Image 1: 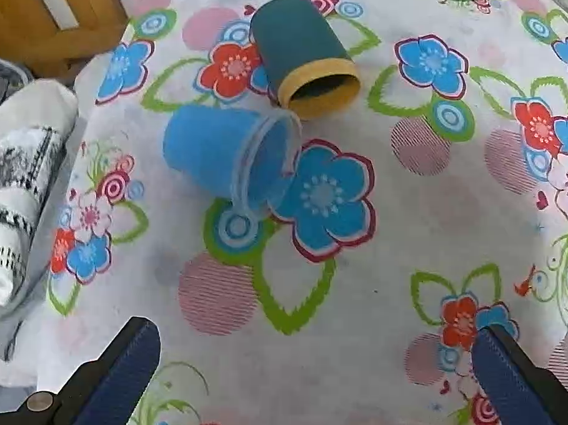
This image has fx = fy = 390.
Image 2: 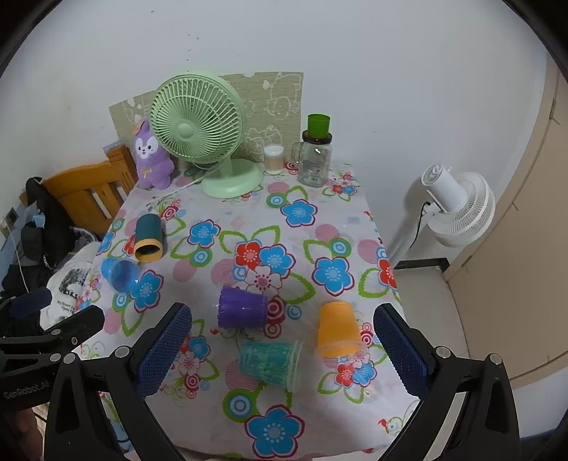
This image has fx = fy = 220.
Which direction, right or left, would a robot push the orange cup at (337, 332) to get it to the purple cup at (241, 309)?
Left
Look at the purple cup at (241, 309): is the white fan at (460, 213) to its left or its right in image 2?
Right
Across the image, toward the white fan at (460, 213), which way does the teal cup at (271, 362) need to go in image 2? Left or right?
Right
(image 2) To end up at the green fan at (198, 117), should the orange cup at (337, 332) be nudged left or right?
Left
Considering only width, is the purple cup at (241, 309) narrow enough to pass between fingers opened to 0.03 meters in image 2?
No
